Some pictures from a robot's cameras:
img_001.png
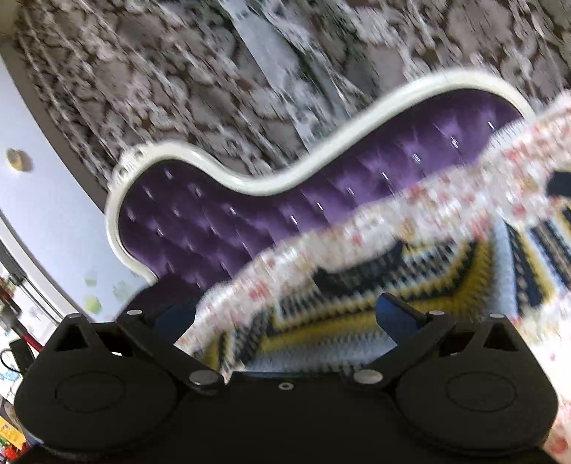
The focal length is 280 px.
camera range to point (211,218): 0.86m
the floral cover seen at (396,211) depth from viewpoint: 0.56m
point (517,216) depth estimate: 0.31m
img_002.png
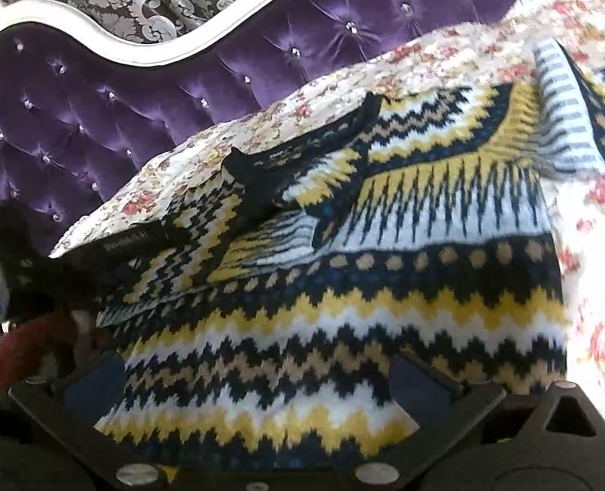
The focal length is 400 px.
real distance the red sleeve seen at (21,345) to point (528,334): 0.31m
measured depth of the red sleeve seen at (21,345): 0.22m
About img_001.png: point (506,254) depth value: 0.26m
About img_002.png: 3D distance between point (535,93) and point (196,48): 0.56m
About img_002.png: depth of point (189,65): 0.65m
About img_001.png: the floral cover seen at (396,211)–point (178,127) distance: 0.70m
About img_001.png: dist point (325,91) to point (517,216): 0.47m
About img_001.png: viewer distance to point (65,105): 0.76m
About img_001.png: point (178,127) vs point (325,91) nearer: point (325,91)
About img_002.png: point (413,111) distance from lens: 0.35m
